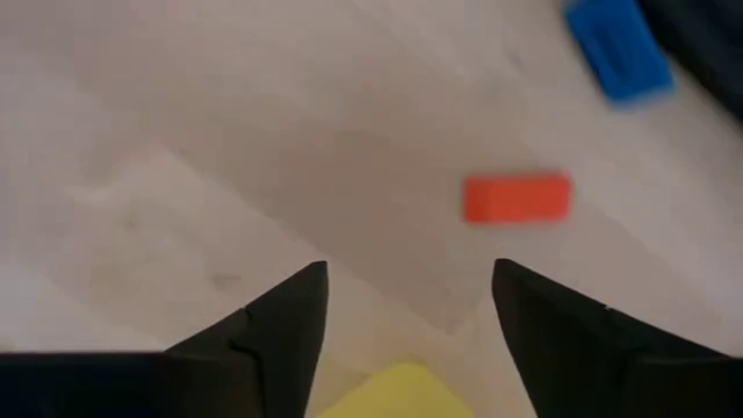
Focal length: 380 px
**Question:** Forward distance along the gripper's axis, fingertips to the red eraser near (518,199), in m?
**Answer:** I'd say 0.068 m.

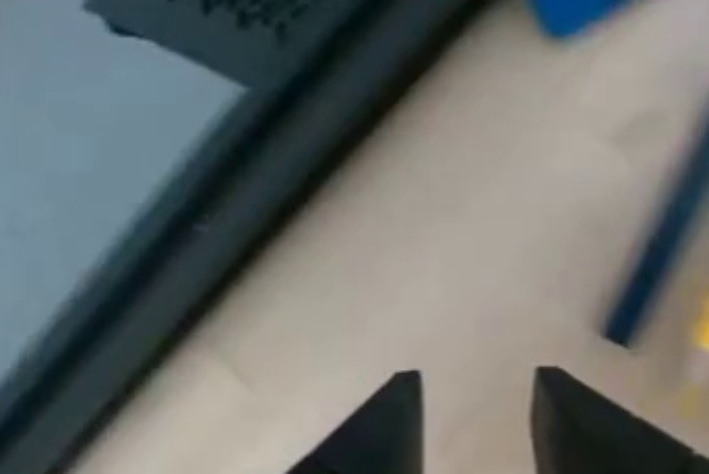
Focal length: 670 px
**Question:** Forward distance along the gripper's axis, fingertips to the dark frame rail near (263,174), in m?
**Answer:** I'd say 0.041 m.

